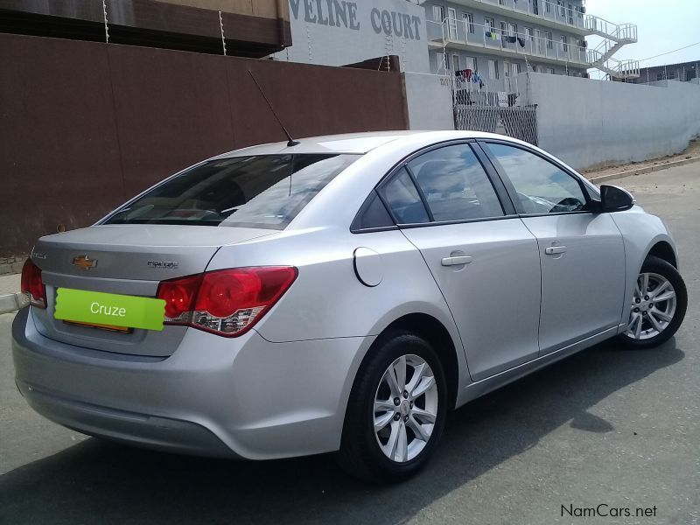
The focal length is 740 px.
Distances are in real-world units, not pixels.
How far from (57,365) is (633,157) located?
2826cm

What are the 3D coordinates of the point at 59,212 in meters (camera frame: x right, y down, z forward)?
(-4.23, -0.73, 10.81)

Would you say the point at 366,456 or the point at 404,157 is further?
the point at 404,157

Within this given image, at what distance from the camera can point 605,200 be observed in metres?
4.53

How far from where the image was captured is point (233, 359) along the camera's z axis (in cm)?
266

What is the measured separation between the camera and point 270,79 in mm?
14133

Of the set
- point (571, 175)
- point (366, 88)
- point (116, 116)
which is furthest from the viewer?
point (366, 88)

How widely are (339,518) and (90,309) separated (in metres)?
1.29

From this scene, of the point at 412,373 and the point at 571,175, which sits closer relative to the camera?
the point at 412,373

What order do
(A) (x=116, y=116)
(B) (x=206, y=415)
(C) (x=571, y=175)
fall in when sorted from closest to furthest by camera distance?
(B) (x=206, y=415) < (C) (x=571, y=175) < (A) (x=116, y=116)

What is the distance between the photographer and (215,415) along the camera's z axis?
8.73ft

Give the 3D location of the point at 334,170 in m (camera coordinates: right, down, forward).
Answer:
(-0.07, -0.42, 3.43)

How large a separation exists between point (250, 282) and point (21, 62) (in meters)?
9.27

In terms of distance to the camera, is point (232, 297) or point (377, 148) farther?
point (377, 148)

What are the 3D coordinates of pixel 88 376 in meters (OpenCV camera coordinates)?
(-1.01, 0.44, 2.88)

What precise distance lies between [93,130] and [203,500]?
9228 mm

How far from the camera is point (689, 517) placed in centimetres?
289

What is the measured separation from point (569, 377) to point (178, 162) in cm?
920

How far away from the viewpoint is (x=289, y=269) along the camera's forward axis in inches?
111

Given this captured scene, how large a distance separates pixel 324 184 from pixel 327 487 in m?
1.33

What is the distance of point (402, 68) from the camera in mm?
26234

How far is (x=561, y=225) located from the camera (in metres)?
4.23

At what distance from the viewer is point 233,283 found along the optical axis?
8.93ft
